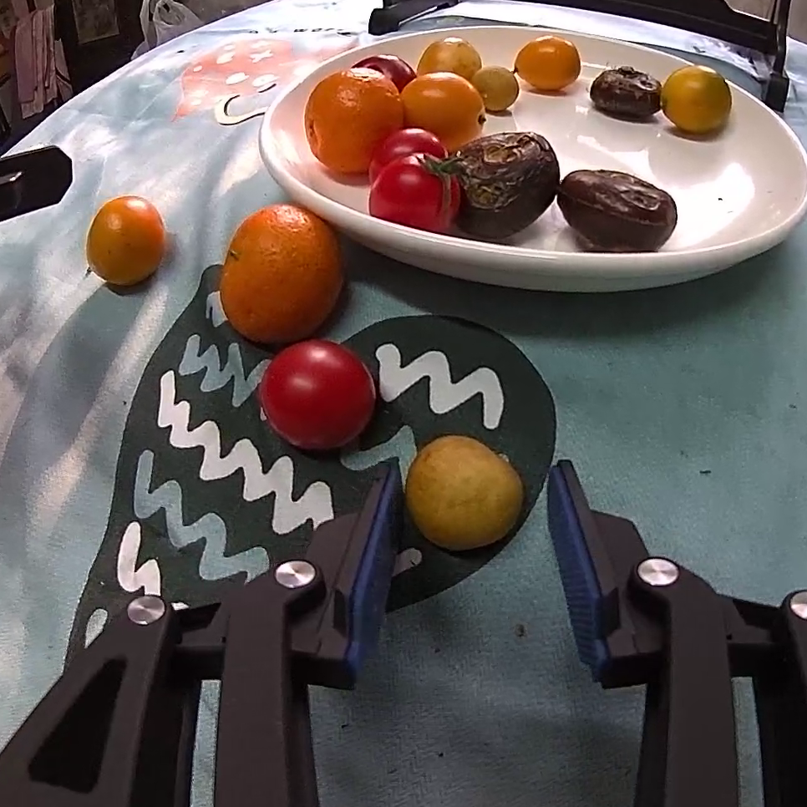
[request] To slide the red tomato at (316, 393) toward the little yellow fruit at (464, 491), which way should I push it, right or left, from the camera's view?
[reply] right
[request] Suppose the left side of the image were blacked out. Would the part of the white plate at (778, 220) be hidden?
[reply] no
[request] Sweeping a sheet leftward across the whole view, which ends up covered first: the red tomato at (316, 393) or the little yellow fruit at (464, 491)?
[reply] the little yellow fruit
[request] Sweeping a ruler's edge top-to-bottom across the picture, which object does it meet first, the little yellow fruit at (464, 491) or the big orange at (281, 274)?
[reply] the big orange
